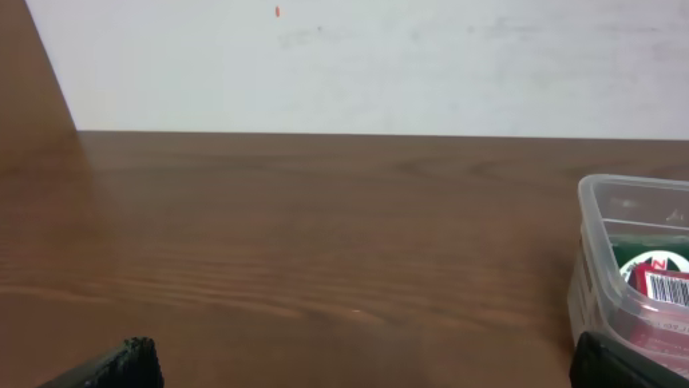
Query: Has the surface at 674,236 got more than 410 mm of space between it and the camera?
Result: No.
Query: Please give distance of the surface at 101,327 from the surface at 304,383. Use mm.
Result: 172 mm.
Query: What distance separates the surface at 333,375 from the camera, in mm?
Result: 285 mm.
Query: need distance the surface at 674,236 to the surface at 365,336
Use mm.
Result: 229 mm.
Query: How far off is the surface at 101,327 from whoever took this picture, in mm?
Result: 336 mm.
Query: What is the Euclidean distance between the surface at 110,76 and the surface at 333,375, in mm?
Result: 582 mm.
